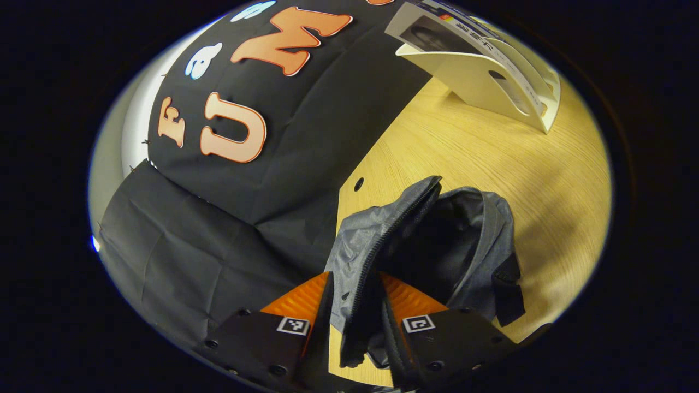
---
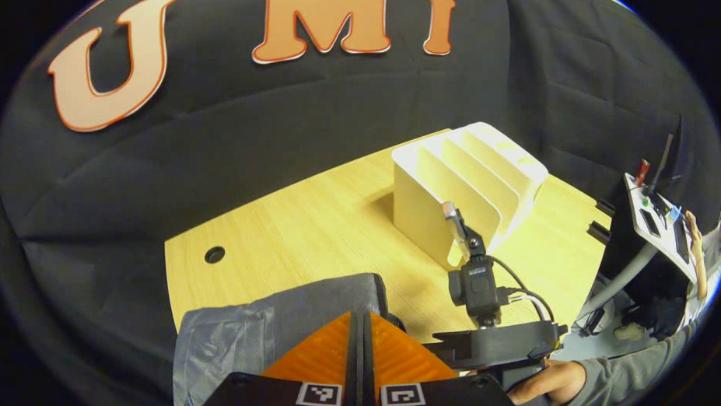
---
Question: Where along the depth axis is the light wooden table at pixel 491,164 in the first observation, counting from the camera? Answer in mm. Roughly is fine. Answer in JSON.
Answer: {"value_mm": 199}

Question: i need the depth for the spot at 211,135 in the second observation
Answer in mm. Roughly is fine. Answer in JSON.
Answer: {"value_mm": 478}

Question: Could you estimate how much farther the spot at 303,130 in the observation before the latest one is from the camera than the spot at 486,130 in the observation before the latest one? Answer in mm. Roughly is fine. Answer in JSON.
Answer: {"value_mm": 385}

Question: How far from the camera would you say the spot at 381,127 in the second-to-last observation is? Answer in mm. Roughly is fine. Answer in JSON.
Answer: {"value_mm": 622}

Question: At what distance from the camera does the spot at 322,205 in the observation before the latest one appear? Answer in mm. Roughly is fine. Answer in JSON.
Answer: {"value_mm": 874}

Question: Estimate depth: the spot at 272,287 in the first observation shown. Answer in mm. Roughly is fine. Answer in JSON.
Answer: {"value_mm": 672}

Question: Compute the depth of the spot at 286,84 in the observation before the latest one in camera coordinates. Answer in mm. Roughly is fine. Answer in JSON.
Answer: {"value_mm": 453}

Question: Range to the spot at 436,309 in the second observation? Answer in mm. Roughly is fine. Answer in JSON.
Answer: {"value_mm": 408}

